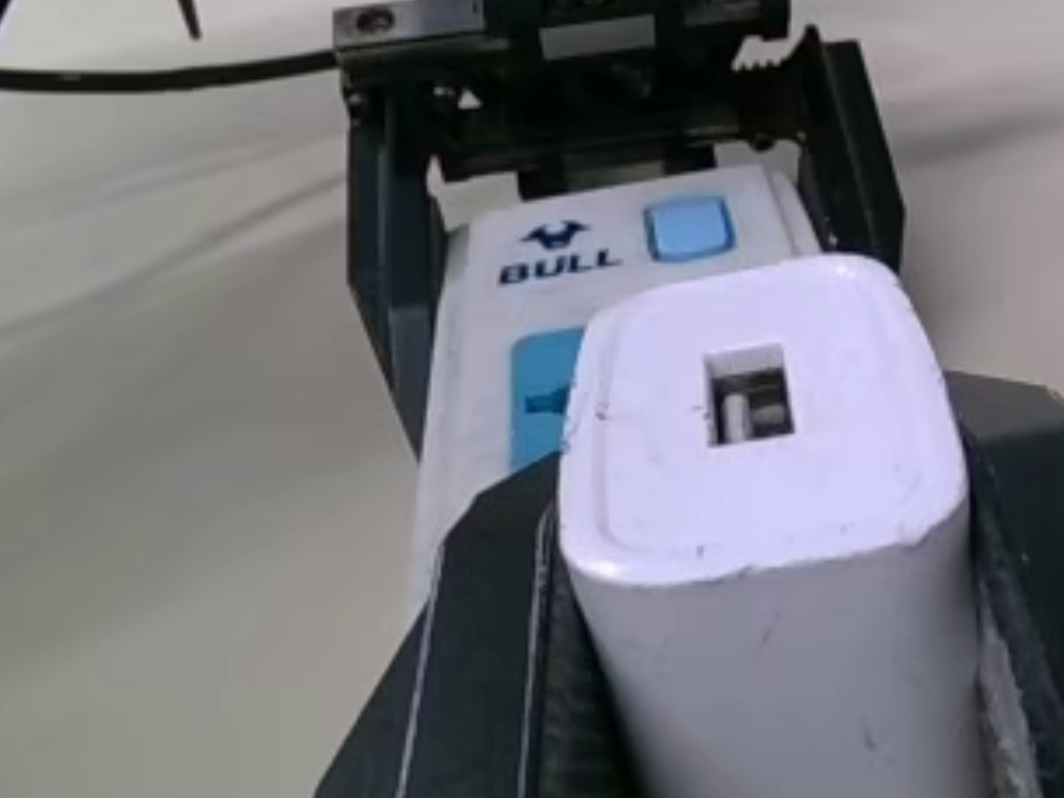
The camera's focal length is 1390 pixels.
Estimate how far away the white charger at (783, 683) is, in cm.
7.6
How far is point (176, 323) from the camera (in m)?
0.287
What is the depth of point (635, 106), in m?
0.235
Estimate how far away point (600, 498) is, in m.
0.076
